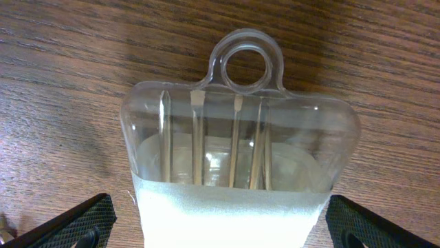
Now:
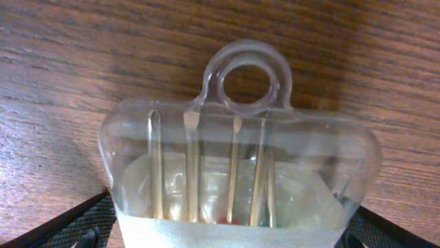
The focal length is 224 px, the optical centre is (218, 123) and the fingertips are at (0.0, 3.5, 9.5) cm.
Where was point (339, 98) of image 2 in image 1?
[330, 85]
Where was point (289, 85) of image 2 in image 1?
[281, 68]
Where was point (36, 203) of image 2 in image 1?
[55, 180]
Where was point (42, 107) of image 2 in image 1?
[65, 91]
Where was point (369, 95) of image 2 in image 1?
[356, 82]
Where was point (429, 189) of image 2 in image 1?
[413, 171]
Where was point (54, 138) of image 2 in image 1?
[74, 119]
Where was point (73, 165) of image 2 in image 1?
[90, 145]
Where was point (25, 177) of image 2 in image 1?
[47, 156]
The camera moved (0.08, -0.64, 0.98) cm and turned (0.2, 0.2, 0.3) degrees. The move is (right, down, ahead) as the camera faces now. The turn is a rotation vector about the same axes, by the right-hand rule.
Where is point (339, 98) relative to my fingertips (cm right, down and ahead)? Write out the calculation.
In image 1: (330, 85)
Lens distortion: small
Corrected for the turn = (330, 85) rotated by (-0.2, -0.2, -0.3) degrees = (329, 85)
Shift in y = 85 - 98 = -13 px
Pixels from centre = 85 - 123 = -38 px
Depth = (focal length * move down - pixels from centre * move ahead) / shift = (224 * (-0.64) - (-38) * 0.98) / (-13) = (-143.36 - (-37.24)) / (-13) = -106.12 / (-13) = 8.2 cm
Right of the camera = (x - centre x) * depth / focal length = (339 - 218) * 8.2 / 224 = 4.4 cm
Down from the camera = (y - centre y) * depth / focal length = (98 - 123) * 8.2 / 224 = -0.9 cm
Offset = (right, down, depth) - fingertips = (4.4, -0.9, 8.2) - (0.0, 3.5, 9.5) = (4.4, -4.4, -1.3) cm
Between the fingers? no
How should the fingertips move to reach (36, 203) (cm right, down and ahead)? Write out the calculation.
In image 1: (55, 180)
Lens distortion: small
Corrected for the turn = (55, 180) rotated by (-0.2, -0.2, -0.3) degrees = (54, 182)
Shift in y = 182 - 203 = -21 px
Pixels from centre = 182 - 123 = 59 px
Depth = (focal length * move down - pixels from centre * move ahead) / shift = (224 * (-0.64) - 59 * 0.98) / (-21) = (-143.36 - 57.82) / (-21) = -201.18 / (-21) = 9.6 cm
Right of the camera = (x - centre x) * depth / focal length = (36 - 218) * 9.6 / 224 = -7.8 cm
Down from the camera = (y - centre y) * depth / focal length = (203 - 123) * 9.6 / 224 = 3.4 cm
Offset = (right, down, depth) - fingertips = (-7.8, 3.4, 9.6) - (0.0, 3.5, 9.5) = (-7.8, -0.1, 0.1) cm
Between the fingers? no
